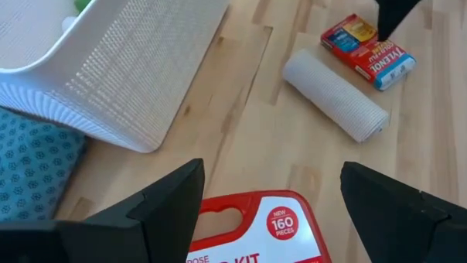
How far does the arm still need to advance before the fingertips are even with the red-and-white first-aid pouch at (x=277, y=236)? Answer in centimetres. 9.4
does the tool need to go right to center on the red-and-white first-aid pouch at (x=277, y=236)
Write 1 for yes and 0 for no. 1
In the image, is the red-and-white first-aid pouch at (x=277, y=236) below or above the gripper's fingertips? below
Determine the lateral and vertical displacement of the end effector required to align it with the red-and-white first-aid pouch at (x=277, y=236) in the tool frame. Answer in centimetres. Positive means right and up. [1.6, -12.7]
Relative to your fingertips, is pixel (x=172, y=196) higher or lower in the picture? lower
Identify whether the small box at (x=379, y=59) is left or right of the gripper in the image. right
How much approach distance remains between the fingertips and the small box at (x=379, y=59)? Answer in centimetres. 30.5
